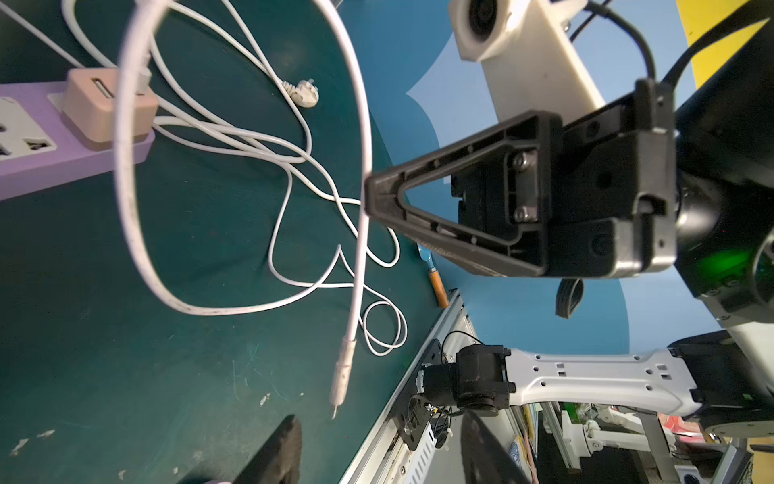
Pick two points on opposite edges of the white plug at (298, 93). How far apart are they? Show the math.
Actual span: about 4.4 cm
Opposite edges: (288, 95), (318, 92)
Apparent span = sqrt((318 - 288)^2 + (95 - 92)^2) = 30 px
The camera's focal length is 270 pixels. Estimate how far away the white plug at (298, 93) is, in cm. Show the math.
Depth = focal length * actual span / apparent span = 270 * 4.4 / 30 = 39.6 cm
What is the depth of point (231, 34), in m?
0.354
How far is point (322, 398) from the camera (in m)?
0.311
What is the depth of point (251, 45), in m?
0.375
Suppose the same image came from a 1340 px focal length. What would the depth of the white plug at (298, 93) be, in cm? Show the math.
Depth = focal length * actual span / apparent span = 1340 * 4.4 / 30 = 196.5 cm
